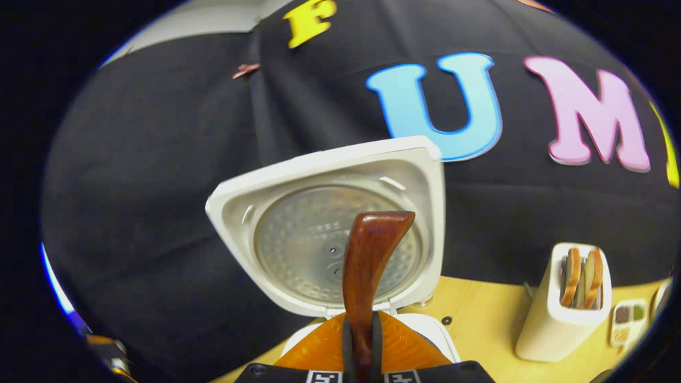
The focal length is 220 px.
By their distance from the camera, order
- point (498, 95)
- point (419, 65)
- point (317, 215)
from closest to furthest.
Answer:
point (317, 215), point (498, 95), point (419, 65)

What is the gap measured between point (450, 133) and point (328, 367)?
1.692ft

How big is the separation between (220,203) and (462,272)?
2.032 ft

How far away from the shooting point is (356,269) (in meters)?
0.093

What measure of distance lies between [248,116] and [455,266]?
0.845 metres

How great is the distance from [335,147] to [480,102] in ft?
1.288

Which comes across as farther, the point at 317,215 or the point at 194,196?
the point at 194,196

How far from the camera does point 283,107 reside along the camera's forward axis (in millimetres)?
600

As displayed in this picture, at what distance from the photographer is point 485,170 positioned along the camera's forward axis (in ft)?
1.399

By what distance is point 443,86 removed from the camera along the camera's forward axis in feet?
1.337

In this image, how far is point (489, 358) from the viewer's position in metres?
0.201

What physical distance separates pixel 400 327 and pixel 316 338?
48 millimetres

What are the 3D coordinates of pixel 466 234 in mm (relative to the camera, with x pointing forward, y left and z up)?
(487, -328, -120)

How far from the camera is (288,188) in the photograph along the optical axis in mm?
187

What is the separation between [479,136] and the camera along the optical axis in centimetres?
40.4

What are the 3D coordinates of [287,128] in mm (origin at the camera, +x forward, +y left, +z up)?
(616, 162, 215)

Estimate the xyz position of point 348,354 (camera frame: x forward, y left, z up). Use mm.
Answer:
(73, -2, -84)

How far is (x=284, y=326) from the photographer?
2.921 feet

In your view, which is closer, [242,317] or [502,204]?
[502,204]

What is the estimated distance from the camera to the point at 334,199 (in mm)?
193

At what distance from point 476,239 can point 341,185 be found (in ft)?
1.558

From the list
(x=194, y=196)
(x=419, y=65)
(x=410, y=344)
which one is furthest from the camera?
(x=194, y=196)

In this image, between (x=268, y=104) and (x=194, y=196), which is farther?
(x=194, y=196)
